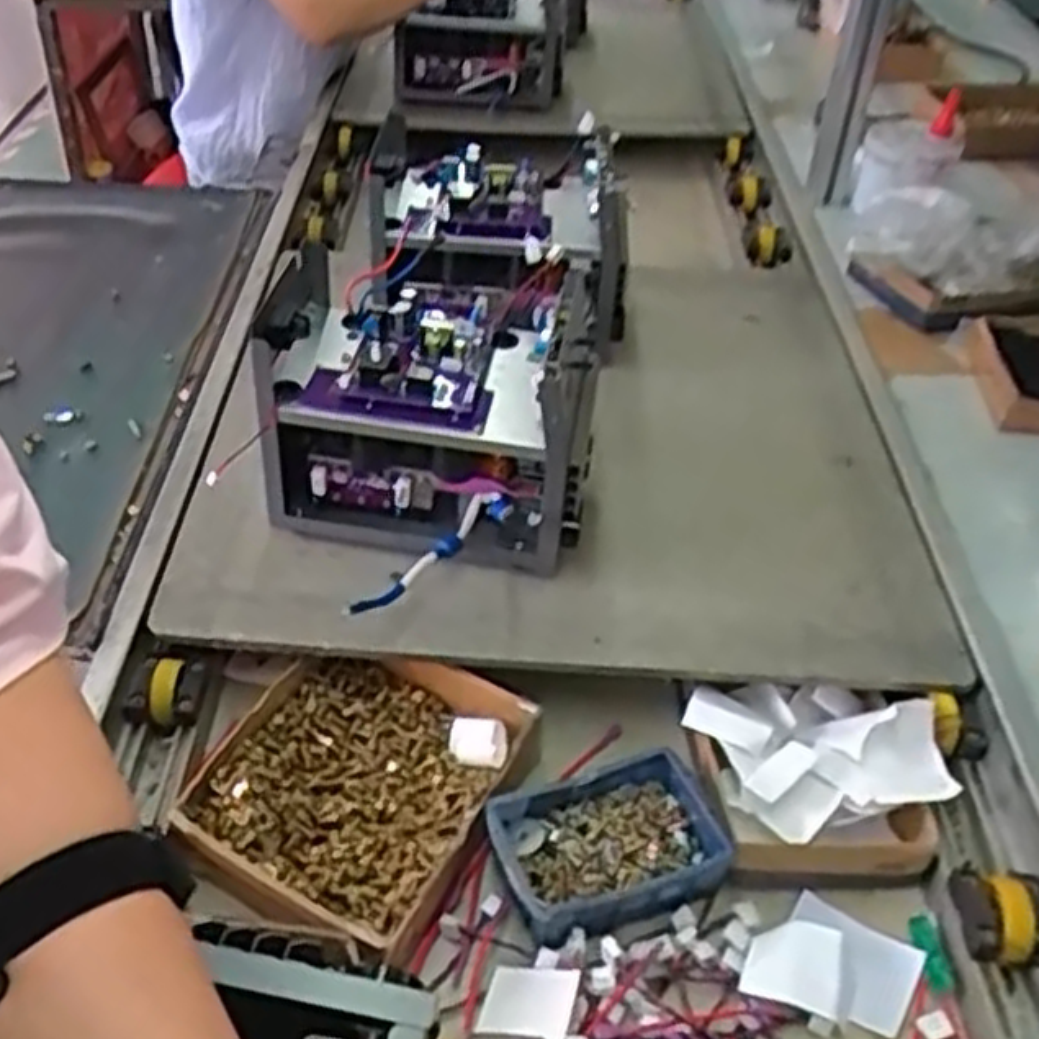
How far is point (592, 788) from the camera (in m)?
0.713
